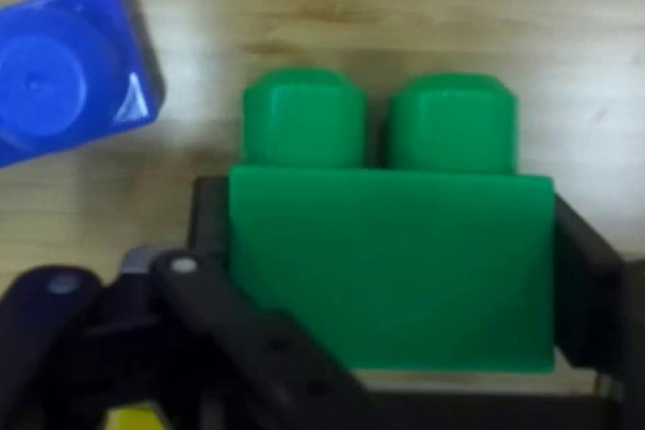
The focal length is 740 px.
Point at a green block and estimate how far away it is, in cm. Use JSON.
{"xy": [401, 256], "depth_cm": 14.2}
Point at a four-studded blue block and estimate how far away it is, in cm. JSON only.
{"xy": [22, 83], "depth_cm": 13.3}
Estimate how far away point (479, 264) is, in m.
0.142
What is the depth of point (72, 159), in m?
0.176
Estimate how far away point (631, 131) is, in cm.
17.7
